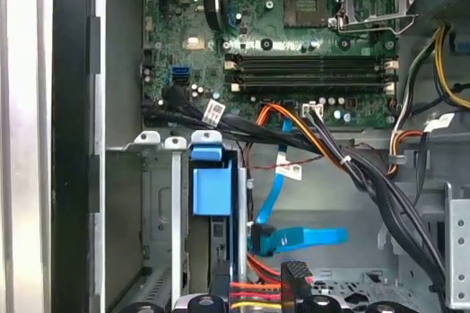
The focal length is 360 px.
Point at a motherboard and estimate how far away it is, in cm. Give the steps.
Position in the image: (251, 15)
Endpoints: (143, 25), (396, 25)
Size in pixels = 396 - 143 = 253 px
Physical size ~ 23.9 cm
Depth = focal length * physical size / size in pixels = 360 * 23.9 / 253 = 34.0 cm
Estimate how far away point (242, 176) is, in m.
0.22
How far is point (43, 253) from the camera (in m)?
0.37
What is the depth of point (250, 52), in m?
0.35
